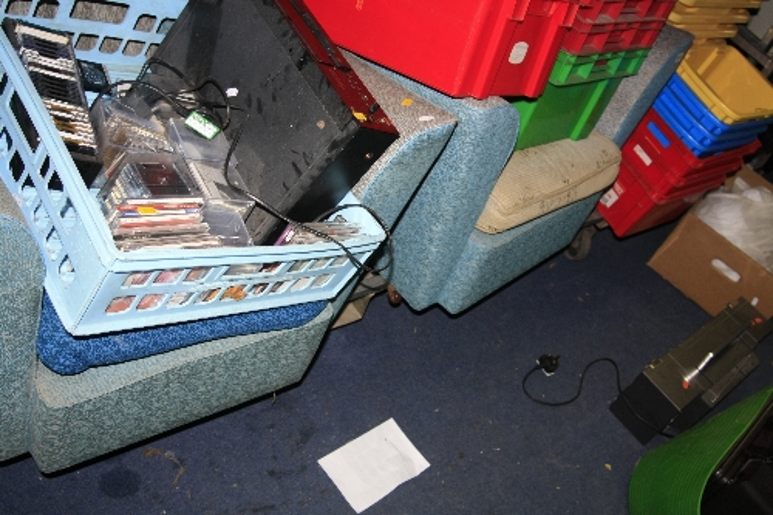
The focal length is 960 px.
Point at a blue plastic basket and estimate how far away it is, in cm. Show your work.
Pixel: (693, 130)
Edges: (653, 107), (741, 146)
Span in pixels = sqrt((741 - 653)^2 + (146 - 107)^2) = 96 px
Actual span ≈ 32.9 cm
Distance = focal length * actual span / span in pixels = 960 * 32.9 / 96 = 329.0 cm
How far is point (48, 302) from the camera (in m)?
2.012
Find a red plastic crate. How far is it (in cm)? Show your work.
Pixel: (677, 152)
Edges: (626, 141), (739, 167)
Span in pixels = sqrt((739 - 626)^2 + (167 - 141)^2) = 116 px
Actual span ≈ 40.9 cm
Distance = focal length * actual span / span in pixels = 960 * 40.9 / 116 = 338.5 cm
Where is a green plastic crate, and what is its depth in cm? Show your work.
Pixel: (563, 112)
Edges: (515, 143), (622, 81)
Span in pixels = sqrt((622 - 515)^2 + (143 - 81)^2) = 124 px
Actual span ≈ 37.5 cm
Distance = focal length * actual span / span in pixels = 960 * 37.5 / 124 = 290.3 cm
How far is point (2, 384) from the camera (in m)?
2.026
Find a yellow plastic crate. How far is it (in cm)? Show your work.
Pixel: (708, 30)
Edges: (668, 23), (736, 31)
Span in pixels = sqrt((736 - 668)^2 + (31 - 23)^2) = 68 px
Actual span ≈ 23.8 cm
Distance = focal length * actual span / span in pixels = 960 * 23.8 / 68 = 336.0 cm
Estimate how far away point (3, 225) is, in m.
1.895
